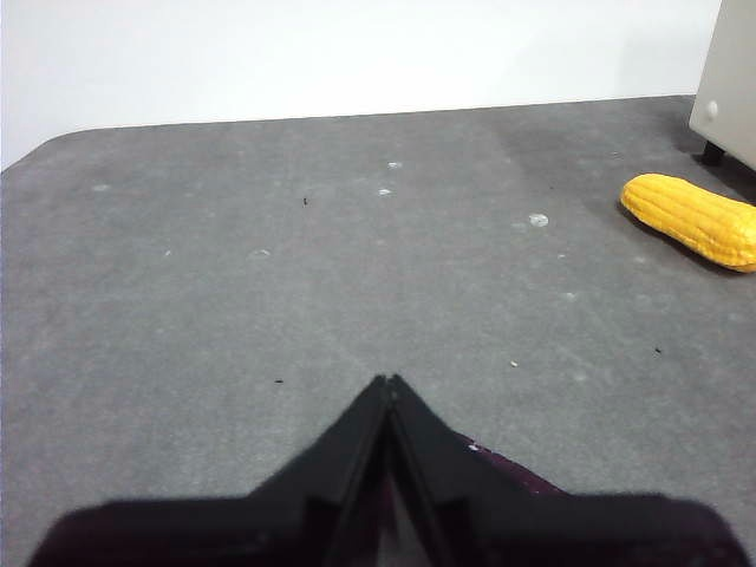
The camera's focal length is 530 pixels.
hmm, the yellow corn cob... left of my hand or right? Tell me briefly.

From what I can see, right.

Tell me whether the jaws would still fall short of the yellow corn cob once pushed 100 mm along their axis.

Yes.

